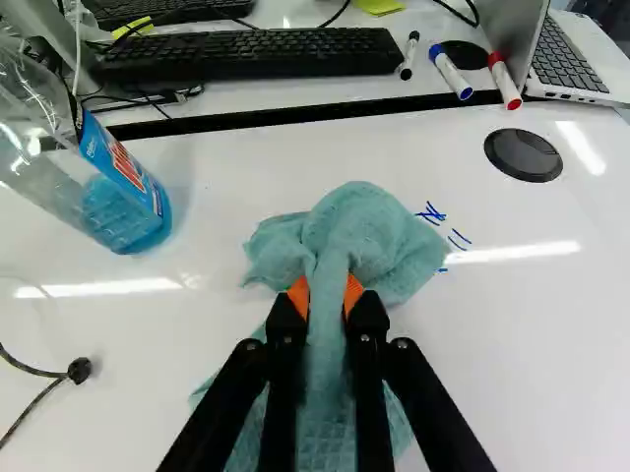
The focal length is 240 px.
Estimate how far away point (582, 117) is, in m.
0.310
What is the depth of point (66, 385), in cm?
17.6
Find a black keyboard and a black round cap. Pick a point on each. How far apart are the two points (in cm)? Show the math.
Black keyboard: pixel (246, 52), depth ≈ 33.1 cm
Black round cap: pixel (524, 155), depth ≈ 27.5 cm
Gap in the image plane ≈ 38.5 cm
Depth gap = 33.1 − 27.5 = 5.6 cm
Straight-line distance = √(gap in the image plane² + depth gap²) = √(38.5² + 5.6²) = 38.9 cm
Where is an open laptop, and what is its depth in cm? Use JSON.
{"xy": [581, 58], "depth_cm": 34.7}
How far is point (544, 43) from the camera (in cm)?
36.9
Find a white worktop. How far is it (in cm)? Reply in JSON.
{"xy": [532, 343], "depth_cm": 18.8}
